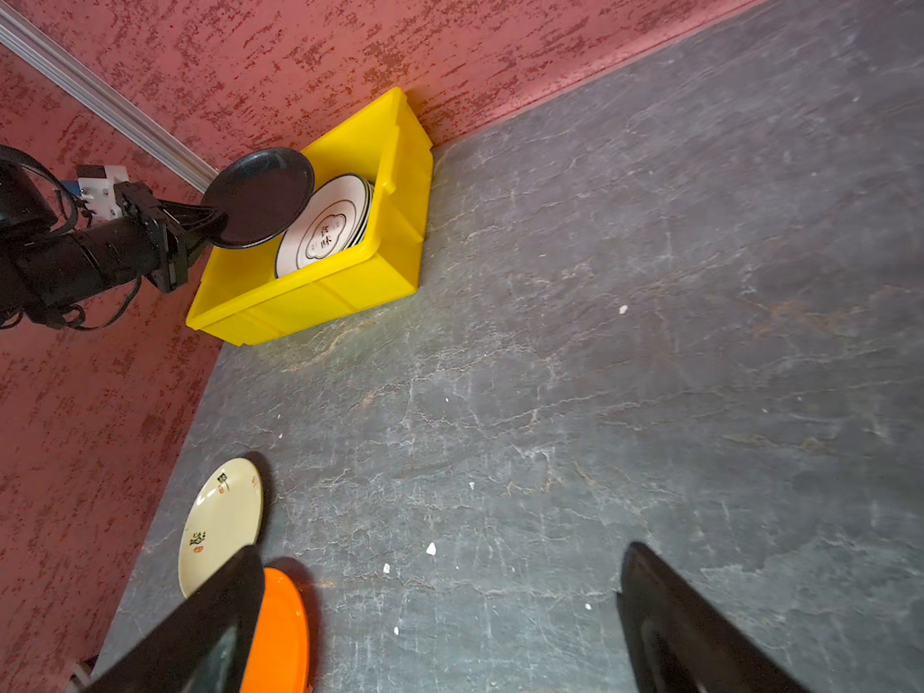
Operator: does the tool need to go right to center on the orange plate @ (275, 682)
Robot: No.
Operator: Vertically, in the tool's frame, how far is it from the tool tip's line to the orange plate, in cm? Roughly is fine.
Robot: 32 cm down.
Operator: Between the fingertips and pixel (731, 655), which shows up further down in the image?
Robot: Pixel (731, 655).
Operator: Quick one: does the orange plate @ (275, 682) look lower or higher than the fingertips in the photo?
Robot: Lower.
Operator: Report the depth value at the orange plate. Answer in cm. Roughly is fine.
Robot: Approximately 35 cm.
